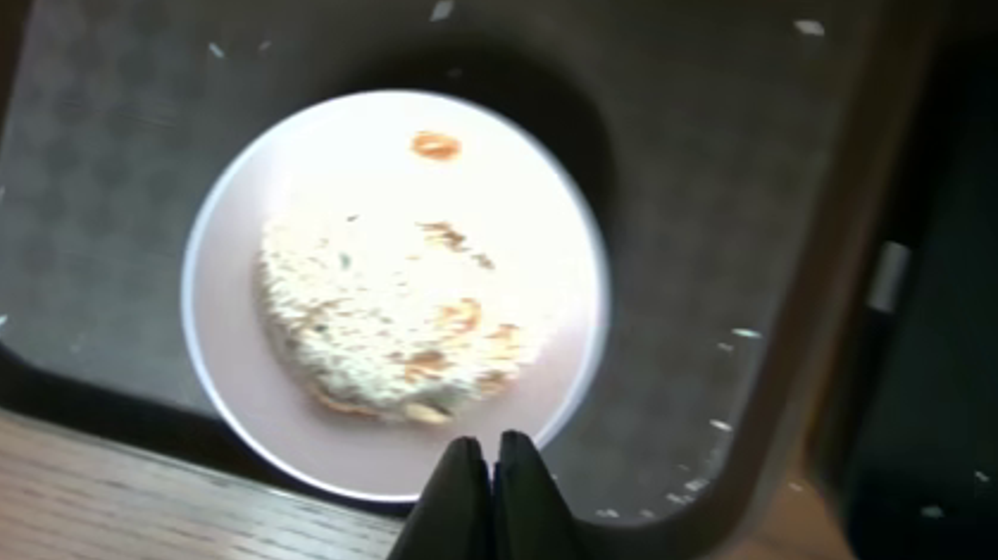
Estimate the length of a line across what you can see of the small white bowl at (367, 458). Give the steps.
Real size ≈ 13.4 cm
Edge pixels: (196, 371), (588, 211)
Apparent size = √((588 - 196)² + (371 - 211)²) = 423 px
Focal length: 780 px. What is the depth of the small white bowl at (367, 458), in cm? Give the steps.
Distance from the camera = focal length · real size / apparent size = 780 · 13.4 / 423 = 24.7 cm
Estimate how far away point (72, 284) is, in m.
0.262
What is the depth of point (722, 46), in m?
0.260
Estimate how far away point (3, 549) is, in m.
0.278
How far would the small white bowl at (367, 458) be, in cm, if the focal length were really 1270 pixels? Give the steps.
Distance from the camera = focal length · real size / apparent size = 1270 · 13.4 / 423 = 40.2 cm
